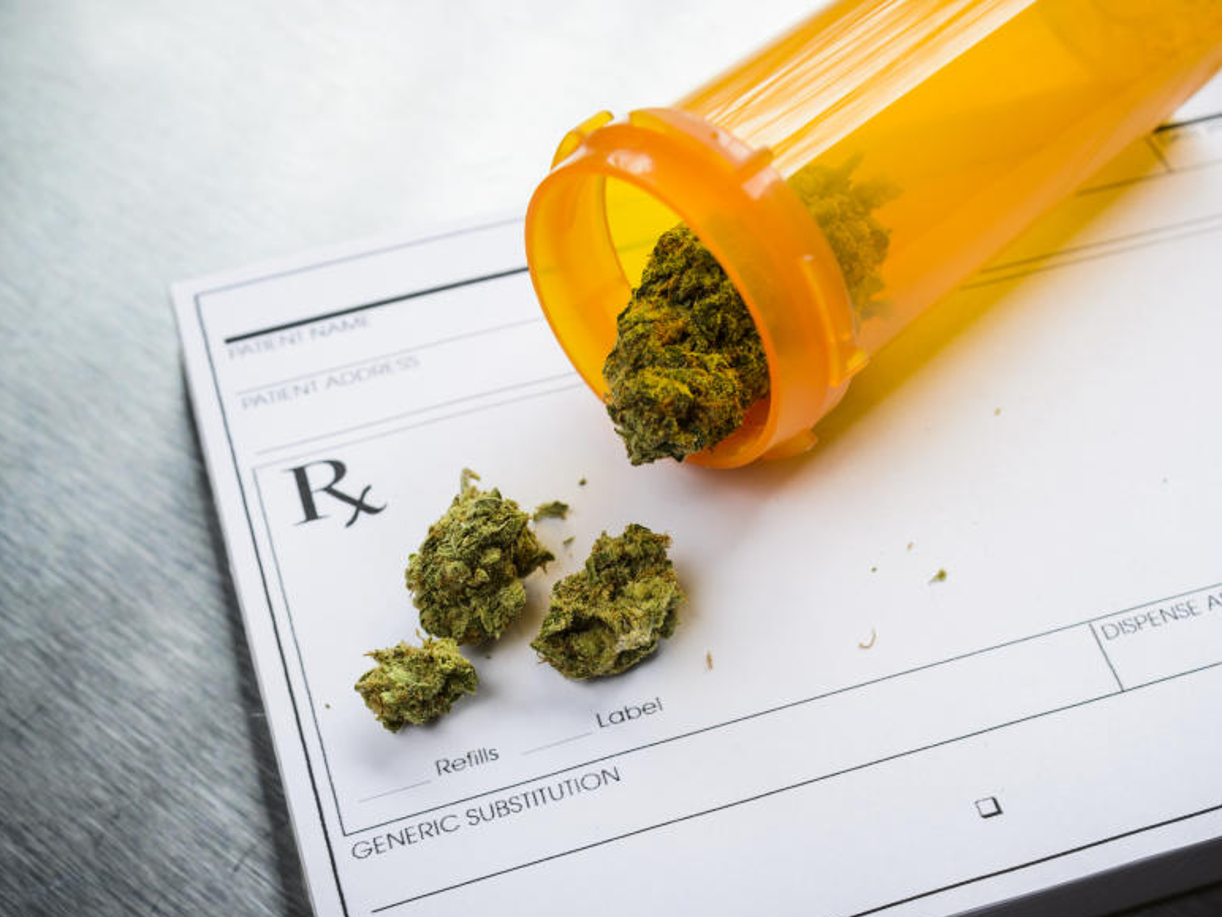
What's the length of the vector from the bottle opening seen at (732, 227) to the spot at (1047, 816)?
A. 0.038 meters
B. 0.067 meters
B
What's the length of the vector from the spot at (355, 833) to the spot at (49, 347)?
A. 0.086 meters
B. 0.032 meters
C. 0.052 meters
A
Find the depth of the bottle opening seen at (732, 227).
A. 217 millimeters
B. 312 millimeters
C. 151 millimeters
C
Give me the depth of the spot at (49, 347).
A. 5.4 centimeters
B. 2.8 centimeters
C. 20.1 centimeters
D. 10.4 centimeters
C
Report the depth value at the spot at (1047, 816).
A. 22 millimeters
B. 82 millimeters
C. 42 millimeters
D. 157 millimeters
D
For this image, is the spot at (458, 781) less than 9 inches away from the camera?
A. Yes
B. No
A
